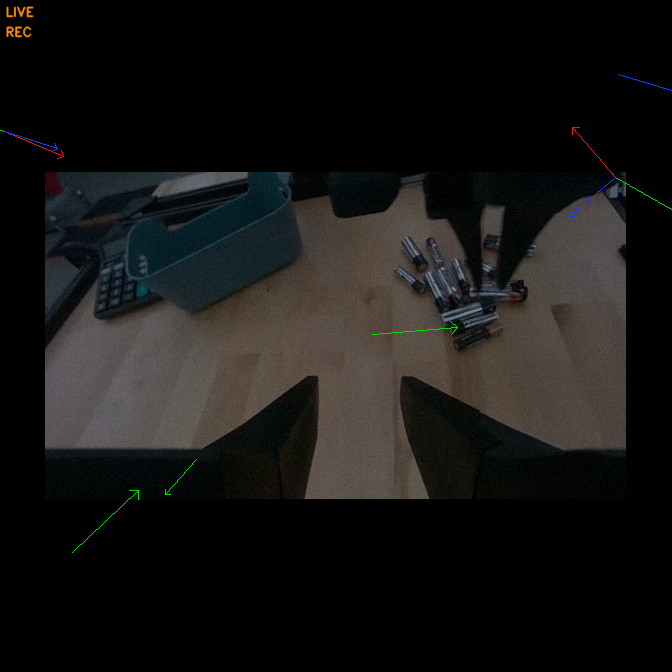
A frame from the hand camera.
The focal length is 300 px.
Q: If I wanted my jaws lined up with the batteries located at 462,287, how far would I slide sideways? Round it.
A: 11cm to the right.
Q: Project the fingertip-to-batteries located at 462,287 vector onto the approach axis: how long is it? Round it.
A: 19cm.
